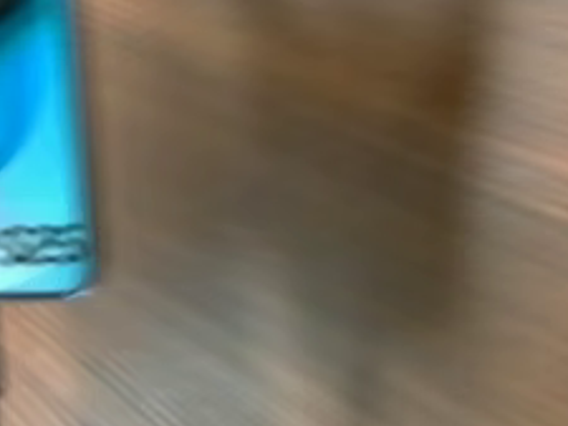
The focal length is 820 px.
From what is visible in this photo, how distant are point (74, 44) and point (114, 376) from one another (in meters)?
0.17

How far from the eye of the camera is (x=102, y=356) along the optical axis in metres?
0.32

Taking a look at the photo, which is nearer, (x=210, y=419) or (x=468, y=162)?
(x=468, y=162)

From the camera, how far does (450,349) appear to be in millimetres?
232

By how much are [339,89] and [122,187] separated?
0.10 meters

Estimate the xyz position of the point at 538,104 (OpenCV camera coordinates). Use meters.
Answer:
(0.068, -0.029, 0.216)

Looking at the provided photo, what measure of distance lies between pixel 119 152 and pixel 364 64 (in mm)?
109

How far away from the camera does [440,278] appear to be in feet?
0.77

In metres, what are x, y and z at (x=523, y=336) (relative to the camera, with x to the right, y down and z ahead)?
(0.065, 0.033, 0.220)

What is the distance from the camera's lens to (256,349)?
0.896 feet

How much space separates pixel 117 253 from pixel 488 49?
160 millimetres

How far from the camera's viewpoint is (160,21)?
11.77 inches

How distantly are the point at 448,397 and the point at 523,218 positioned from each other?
0.06m

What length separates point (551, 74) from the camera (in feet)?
0.70

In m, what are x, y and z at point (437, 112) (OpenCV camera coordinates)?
(0.044, -0.029, 0.234)

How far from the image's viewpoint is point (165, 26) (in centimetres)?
29.7

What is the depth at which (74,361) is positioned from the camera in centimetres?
32.8

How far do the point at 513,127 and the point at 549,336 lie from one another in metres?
0.06

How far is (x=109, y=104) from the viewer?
0.32m

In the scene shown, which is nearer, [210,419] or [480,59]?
[480,59]
